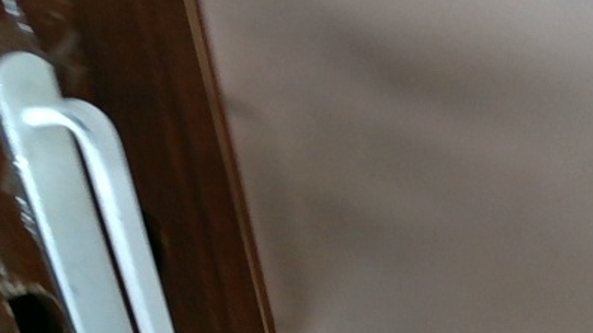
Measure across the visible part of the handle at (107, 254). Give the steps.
Actual size ≈ 4.0 cm
Edge pixels: (53, 273), (149, 241)
Size in pixels = √((149 − 53)² + (273 − 241)²) = 101 px
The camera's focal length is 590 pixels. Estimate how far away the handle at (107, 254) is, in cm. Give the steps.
Depth = focal length × actual size / size in pixels = 590 × 4.0 / 101 = 23.4 cm
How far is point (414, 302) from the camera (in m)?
0.42
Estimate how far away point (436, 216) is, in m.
0.39
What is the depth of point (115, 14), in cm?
30.1
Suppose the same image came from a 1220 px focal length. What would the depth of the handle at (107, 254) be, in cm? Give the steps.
Depth = focal length × actual size / size in pixels = 1220 × 4.0 / 101 = 48.3 cm
